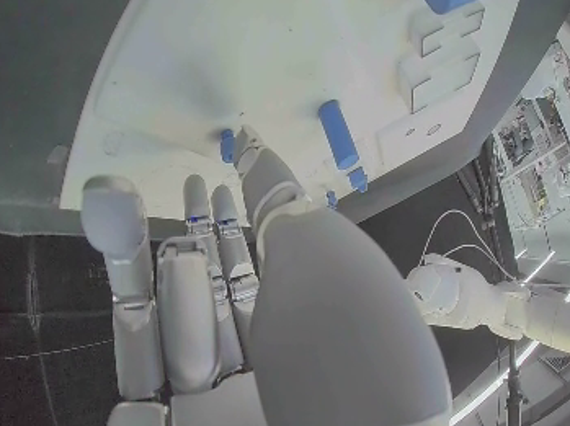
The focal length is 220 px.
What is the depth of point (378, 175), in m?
0.366
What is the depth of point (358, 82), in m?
0.150
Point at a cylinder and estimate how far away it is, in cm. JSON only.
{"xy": [332, 119], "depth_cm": 14.5}
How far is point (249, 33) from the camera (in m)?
0.094
